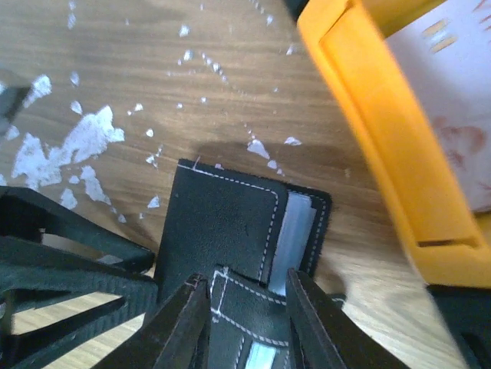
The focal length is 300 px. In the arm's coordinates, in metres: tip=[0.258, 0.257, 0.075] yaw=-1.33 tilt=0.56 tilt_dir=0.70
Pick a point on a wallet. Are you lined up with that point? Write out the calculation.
Wallet: pixel (238, 228)
Going straight down, the gripper lands at: (269, 265)
Gap right in the image ≈ -0.015 m
Gap up in the image ≈ 0.015 m
Image right, in the arm's axes = (cos(yaw), sin(yaw)) = (cos(-1.33), sin(-1.33)) = (0.238, -0.971)
Image up, in the arm's axes = (-sin(yaw), cos(yaw)) = (0.971, 0.238)
Move = gap right * image right + gap up * image up = -0.015 * (0.238, -0.971) + 0.015 * (0.971, 0.238) = (0.011, 0.018) m
New position = tip + move = (0.258, 0.257) + (0.011, 0.018) = (0.269, 0.275) m
Length of the move = sqrt(0.011^2 + 0.018^2) = 0.021 m
Lined up (within 0.02 m)? 0.021 >= 0.02, so no
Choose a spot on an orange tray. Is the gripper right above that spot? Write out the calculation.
Orange tray: pixel (343, 32)
Going straight down, the gripper lands at: (269, 265)
Gap right in the image ≈ 0.032 m
Gap up in the image ≈ 0.091 m
Image right, in the arm's axes = (cos(yaw), sin(yaw)) = (cos(-1.33), sin(-1.33)) = (0.238, -0.971)
Image up, in the arm's axes = (-sin(yaw), cos(yaw)) = (0.971, 0.238)
Move = gap right * image right + gap up * image up = 0.032 * (0.238, -0.971) + 0.091 * (0.971, 0.238) = (0.096, -0.009) m
New position = tip + move = (0.258, 0.257) + (0.096, -0.009) = (0.354, 0.248) m
Length of the move = sqrt(0.096^2 + (-0.009)^2) = 0.096 m
Lined up (within 0.02 m)? 0.096 >= 0.02, so no
